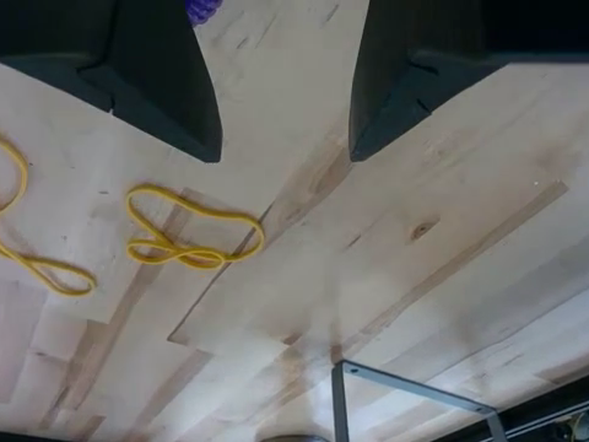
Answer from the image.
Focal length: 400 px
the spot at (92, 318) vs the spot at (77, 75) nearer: The spot at (77, 75).
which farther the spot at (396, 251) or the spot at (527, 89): The spot at (396, 251).
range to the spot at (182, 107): 8.4 cm.
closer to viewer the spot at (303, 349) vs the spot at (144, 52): The spot at (144, 52).
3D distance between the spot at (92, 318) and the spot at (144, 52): 27.8 cm.
